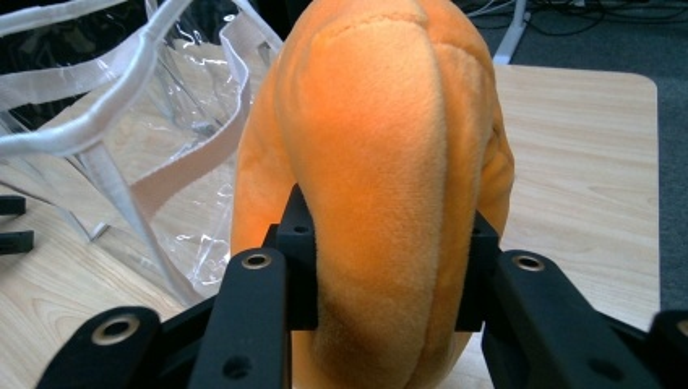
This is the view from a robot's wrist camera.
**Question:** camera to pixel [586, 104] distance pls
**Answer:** 357 millimeters.

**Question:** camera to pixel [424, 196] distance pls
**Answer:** 62 millimeters.

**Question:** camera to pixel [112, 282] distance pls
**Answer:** 333 millimeters.

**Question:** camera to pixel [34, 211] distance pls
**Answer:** 427 millimeters.

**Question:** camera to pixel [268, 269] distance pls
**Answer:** 69 millimeters.

